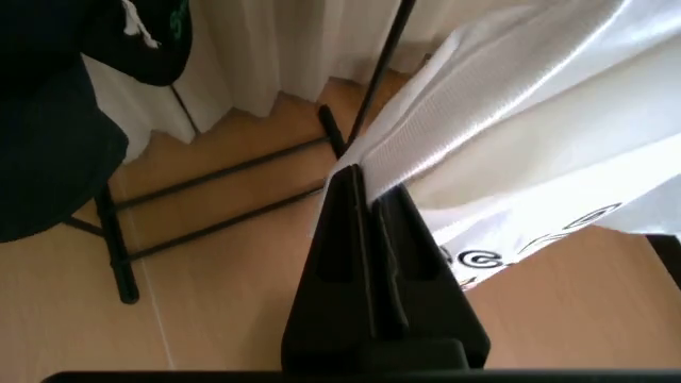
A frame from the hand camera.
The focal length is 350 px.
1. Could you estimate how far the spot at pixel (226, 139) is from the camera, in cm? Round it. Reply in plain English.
Measured from the camera, the spot at pixel (226, 139) is 116 cm away.
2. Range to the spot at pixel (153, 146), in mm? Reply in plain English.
From where the picture was taken, the spot at pixel (153, 146) is about 1120 mm away.
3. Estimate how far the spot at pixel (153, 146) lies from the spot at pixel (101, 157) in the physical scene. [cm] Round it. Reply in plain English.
From the spot at pixel (101, 157) to the spot at pixel (153, 146) it is 75 cm.
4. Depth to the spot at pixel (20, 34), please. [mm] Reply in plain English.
The estimated depth of the spot at pixel (20, 34) from the camera is 280 mm.
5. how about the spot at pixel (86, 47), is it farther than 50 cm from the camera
No
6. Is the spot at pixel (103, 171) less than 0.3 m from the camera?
No
